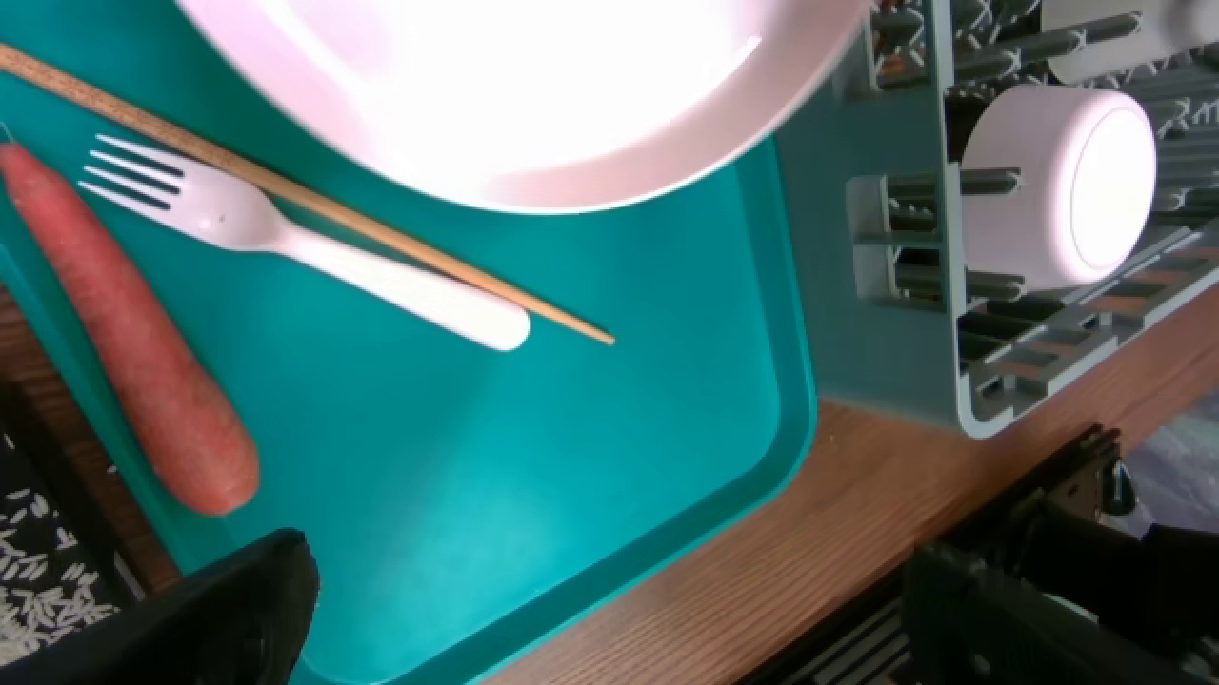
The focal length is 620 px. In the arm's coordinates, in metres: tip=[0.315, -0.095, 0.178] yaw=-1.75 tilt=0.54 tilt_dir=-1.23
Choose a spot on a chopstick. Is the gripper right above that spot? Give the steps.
Chopstick: pixel (35, 73)
Where the gripper would land: (403, 348)
Offset right in the picture: about -0.103 m
Offset up in the picture: about 0.095 m
Picture right, in the arm's axes = (cos(yaw), sin(yaw)) = (cos(-1.75), sin(-1.75)) = (-0.178, -0.984)
Picture up, in the arm's axes = (-sin(yaw), cos(yaw)) = (0.984, -0.178)
Move = offset right * picture right + offset up * picture up = -0.103 * (-0.178, -0.984) + 0.095 * (0.984, -0.178) = (0.112, 0.084) m
Goal = tip + move = (0.315, -0.095) + (0.112, 0.084) = (0.427, -0.011) m
Distance to move = sqrt(0.112^2 + 0.084^2) = 0.140 m
Lined up (within 0.02 m)? 0.140 >= 0.02, so no
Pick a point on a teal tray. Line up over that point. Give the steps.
Teal tray: pixel (492, 482)
Where the gripper would land: (403, 348)
Offset right in the picture: about 0.036 m
Offset up in the picture: about -0.067 m
Picture right, in the arm's axes = (cos(yaw), sin(yaw)) = (cos(-1.75), sin(-1.75)) = (-0.178, -0.984)
Picture up, in the arm's axes = (-sin(yaw), cos(yaw)) = (0.984, -0.178)
Move = offset right * picture right + offset up * picture up = 0.036 * (-0.178, -0.984) + (-0.067) * (0.984, -0.178) = (-0.072, -0.023) m
Goal = tip + move = (0.315, -0.095) + (-0.072, -0.023) = (0.243, -0.118) m
Distance to move = sqrt((-0.072)^2 + (-0.023)^2) = 0.076 m
Lined up to begin with (within 0.02 m)? 0.076 >= 0.02, so no
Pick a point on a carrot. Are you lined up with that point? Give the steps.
Carrot: pixel (193, 436)
Where the gripper would land: (403, 348)
Offset right in the picture: about -0.073 m
Offset up in the picture: about -0.019 m
Picture right, in the arm's axes = (cos(yaw), sin(yaw)) = (cos(-1.75), sin(-1.75)) = (-0.178, -0.984)
Picture up, in the arm's axes = (-sin(yaw), cos(yaw)) = (0.984, -0.178)
Move = offset right * picture right + offset up * picture up = -0.073 * (-0.178, -0.984) + (-0.019) * (0.984, -0.178) = (-0.006, 0.075) m
Goal = tip + move = (0.315, -0.095) + (-0.006, 0.075) = (0.309, -0.020) m
Distance to move = sqrt((-0.006)^2 + 0.075^2) = 0.075 m
Lined up (within 0.02 m)? 0.075 >= 0.02, so no
